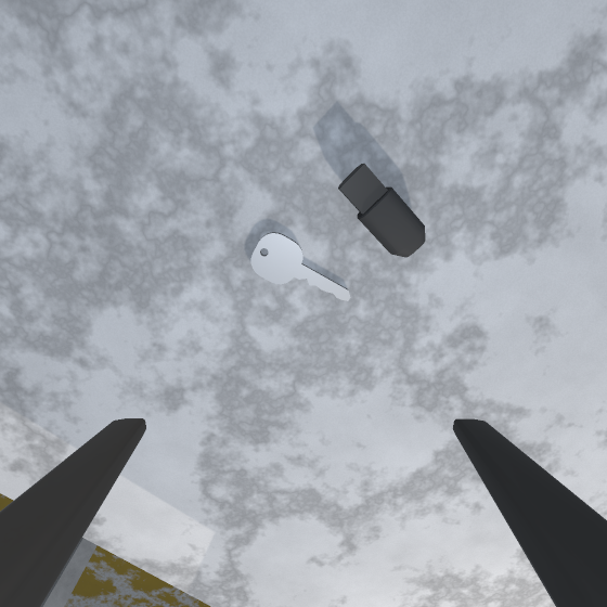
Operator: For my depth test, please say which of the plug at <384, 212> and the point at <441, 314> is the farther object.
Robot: The point at <441, 314>.
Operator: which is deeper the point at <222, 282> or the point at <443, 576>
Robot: The point at <443, 576>.
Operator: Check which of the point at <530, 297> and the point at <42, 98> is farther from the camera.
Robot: The point at <530, 297>.
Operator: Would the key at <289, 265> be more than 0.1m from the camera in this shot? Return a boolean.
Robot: True
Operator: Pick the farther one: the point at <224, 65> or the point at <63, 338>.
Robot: The point at <63, 338>.
